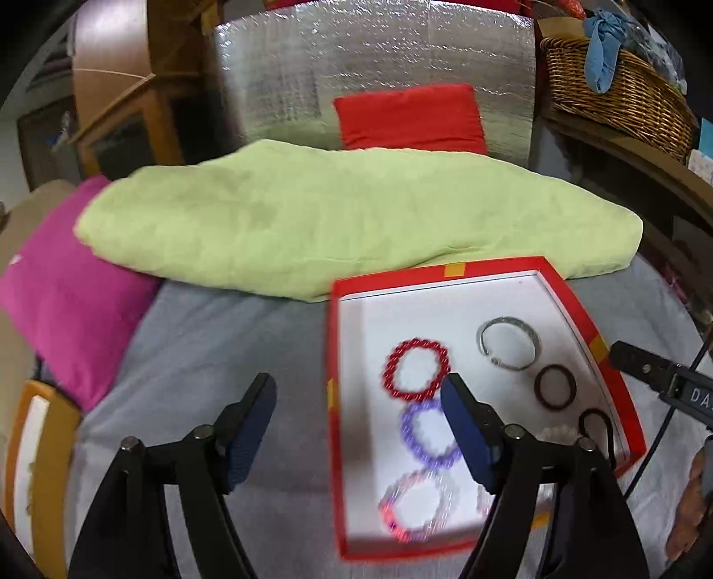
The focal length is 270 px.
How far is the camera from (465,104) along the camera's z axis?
57.1 cm

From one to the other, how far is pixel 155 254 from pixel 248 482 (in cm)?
26.8

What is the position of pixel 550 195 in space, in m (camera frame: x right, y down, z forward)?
(0.289, -0.165, 0.307)

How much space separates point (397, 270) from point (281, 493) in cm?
24.8

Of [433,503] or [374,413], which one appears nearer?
[433,503]

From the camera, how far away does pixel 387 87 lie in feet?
1.966

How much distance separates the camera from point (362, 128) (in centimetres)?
64.4

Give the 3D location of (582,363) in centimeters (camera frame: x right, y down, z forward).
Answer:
(23.1, 5.8, 20.4)

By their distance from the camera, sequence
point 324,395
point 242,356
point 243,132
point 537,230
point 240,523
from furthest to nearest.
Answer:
point 243,132, point 537,230, point 242,356, point 324,395, point 240,523

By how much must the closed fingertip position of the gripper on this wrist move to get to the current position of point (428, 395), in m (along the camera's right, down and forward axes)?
(0.060, 0.039, 0.082)

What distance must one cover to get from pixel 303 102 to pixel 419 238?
0.678m

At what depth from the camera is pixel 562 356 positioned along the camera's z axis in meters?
0.214

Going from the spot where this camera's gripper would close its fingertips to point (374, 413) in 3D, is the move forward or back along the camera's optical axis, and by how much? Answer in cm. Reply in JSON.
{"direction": "forward", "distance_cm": 8.1}

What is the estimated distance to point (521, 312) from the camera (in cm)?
26.0

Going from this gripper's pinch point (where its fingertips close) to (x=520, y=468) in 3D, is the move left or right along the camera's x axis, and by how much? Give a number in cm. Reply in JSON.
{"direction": "right", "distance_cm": 4.4}

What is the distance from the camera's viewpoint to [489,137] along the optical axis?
26.05 inches

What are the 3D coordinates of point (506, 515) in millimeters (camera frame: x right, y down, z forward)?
(33, 46, 40)

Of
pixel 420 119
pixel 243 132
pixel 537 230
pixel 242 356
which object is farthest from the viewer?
pixel 243 132

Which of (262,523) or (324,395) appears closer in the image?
(262,523)

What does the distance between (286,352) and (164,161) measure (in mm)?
692

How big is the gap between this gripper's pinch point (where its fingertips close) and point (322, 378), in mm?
125

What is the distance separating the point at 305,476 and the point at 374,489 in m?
0.056

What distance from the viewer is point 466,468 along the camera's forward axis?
6.54 inches

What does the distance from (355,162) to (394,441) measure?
454 mm

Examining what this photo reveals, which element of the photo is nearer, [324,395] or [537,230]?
[324,395]

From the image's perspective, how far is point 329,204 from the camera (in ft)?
0.991

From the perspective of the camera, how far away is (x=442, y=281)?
0.980ft
